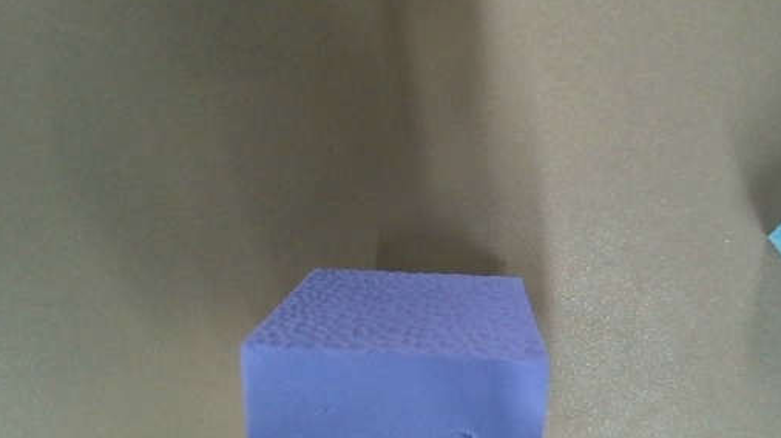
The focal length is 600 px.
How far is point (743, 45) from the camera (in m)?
0.172
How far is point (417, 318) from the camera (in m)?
0.129
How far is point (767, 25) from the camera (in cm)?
17.2
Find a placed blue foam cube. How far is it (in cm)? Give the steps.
Pixel: (395, 387)
Edge pixels: (247, 434), (542, 434)
Size in pixels = 542 − 247 = 295 px
Physical size ≈ 5.6 cm
Distance from the camera = focal length × physical size / size in pixels = 600 × 5.6 / 295 = 11.4 cm
